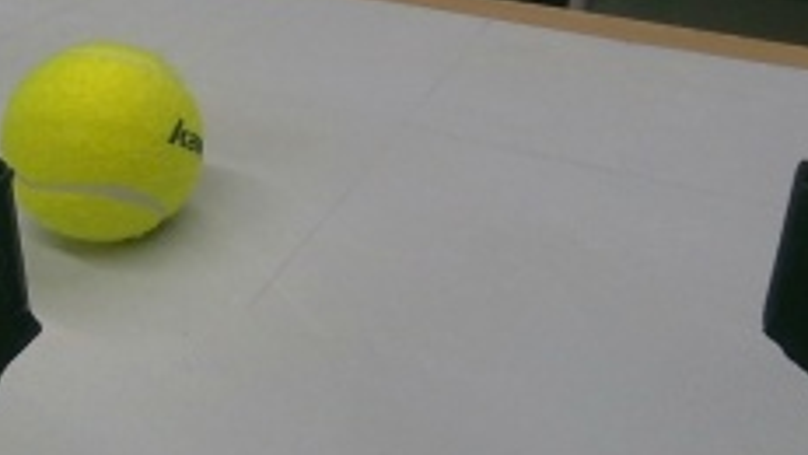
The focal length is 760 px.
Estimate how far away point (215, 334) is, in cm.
22.5
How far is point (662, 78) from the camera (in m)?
0.38
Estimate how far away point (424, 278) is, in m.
0.25
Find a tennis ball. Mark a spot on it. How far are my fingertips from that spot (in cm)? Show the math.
Where the fingertips would meet: pixel (391, 208), depth ≈ 11.2 cm
Tennis ball: pixel (103, 124), depth ≈ 22.5 cm
Forward = object depth - fingertip depth = 22.5 - 11.2 = 11.3 cm
Right of the fingertips ≈ -7.6 cm
Down from the fingertips ≈ -1.8 cm
Straight-line distance = √(forward² + right² + down²) = √(11.3² + (-7.6)² + (-1.8)²) = 13.7 cm
